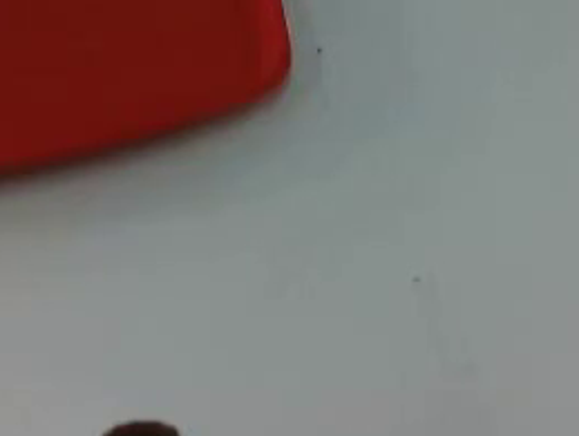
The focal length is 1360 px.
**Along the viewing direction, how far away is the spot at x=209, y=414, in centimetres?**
43.4 centimetres

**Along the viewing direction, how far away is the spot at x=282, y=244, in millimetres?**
471 millimetres

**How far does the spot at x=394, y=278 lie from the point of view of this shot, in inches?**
18.2 inches

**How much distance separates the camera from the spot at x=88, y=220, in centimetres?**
48.2 centimetres

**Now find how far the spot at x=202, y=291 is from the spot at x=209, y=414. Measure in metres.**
0.046 metres

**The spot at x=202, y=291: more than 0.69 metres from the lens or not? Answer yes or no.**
No

